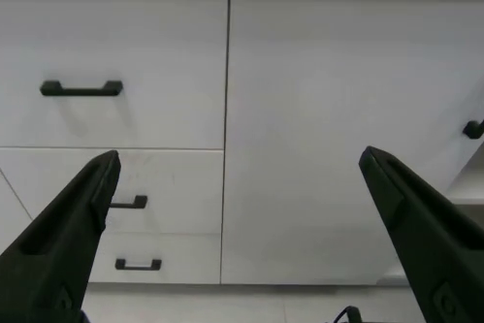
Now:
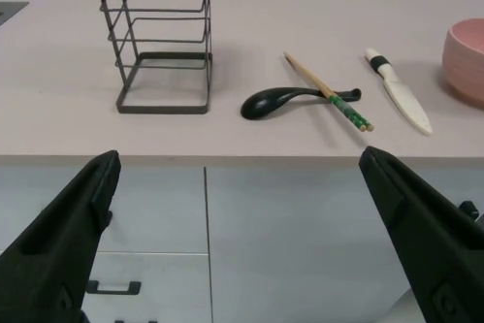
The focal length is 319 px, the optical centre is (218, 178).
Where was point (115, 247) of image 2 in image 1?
[123, 139]
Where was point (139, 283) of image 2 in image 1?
[145, 198]
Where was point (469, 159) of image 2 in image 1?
out of view
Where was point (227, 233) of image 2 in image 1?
[245, 113]
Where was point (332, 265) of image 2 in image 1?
[353, 165]
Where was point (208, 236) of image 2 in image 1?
[224, 119]
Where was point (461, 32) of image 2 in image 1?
out of view
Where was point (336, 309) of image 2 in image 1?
[352, 238]
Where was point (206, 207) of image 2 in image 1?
[224, 70]
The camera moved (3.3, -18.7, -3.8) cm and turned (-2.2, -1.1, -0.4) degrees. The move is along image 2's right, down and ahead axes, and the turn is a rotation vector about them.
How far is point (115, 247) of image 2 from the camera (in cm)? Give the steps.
In image 1: (123, 139)
Lens distortion: small
Corrected for the turn = (123, 139) rotated by (2.2, 1.1, 0.4) degrees = (129, 126)
Shift in y = 126 - 247 = -121 px
Pixels from centre = 126 - 178 = -52 px
Depth = (focal length · move down - pixels from centre · move ahead) / shift = (319 · (-18.7) - (-52) · (-3.8)) / (-121) = (-5965.3 - 197.6) / (-121) = -6162.9 / (-121) = 50.9 cm
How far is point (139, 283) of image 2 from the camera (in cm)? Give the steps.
In image 1: (145, 198)
Lens distortion: small
Corrected for the turn = (145, 198) rotated by (2.2, 1.1, 0.4) degrees = (151, 185)
Shift in y = 185 - 283 = -98 px
Pixels from centre = 185 - 178 = 7 px
Depth = (focal length · move down - pixels from centre · move ahead) / shift = (319 · (-18.7) - 7 · (-3.8)) / (-98) = (-5965.3 - (-26.6)) / (-98) = -5938.7 / (-98) = 60.6 cm
